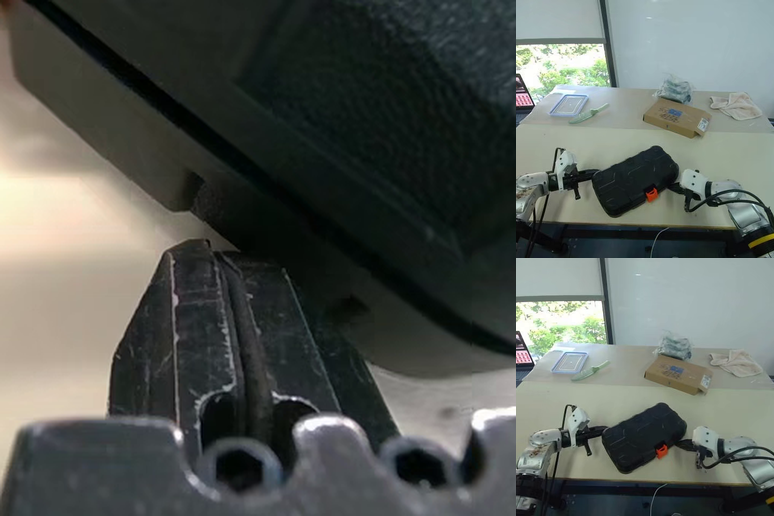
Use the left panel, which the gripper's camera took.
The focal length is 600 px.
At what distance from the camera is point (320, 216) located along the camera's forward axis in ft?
0.254

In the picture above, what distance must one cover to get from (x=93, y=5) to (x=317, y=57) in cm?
3.0

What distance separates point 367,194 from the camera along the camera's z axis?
72 millimetres

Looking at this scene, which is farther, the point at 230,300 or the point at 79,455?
the point at 230,300

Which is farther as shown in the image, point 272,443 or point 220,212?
point 220,212

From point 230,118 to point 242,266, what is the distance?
1.9cm

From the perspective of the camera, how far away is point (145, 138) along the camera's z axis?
0.087 meters

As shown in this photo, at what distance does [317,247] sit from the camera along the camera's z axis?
0.078 metres

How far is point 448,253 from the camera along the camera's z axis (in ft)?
0.245

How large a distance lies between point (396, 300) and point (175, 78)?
3.9cm

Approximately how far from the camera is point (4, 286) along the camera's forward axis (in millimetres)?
98

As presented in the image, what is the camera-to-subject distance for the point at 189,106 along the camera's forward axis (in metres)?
0.075

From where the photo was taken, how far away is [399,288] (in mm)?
77

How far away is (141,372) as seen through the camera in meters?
0.066

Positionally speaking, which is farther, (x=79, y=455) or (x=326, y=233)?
(x=326, y=233)

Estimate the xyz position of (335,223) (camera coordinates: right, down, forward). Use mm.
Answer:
(9, -5, 78)

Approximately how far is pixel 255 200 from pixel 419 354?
3.1 centimetres

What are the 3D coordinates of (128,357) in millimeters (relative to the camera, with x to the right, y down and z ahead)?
(-15, 11, 69)

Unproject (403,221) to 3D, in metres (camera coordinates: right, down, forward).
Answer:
(0.017, -0.004, 0.073)

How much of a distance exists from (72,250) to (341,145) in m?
0.056
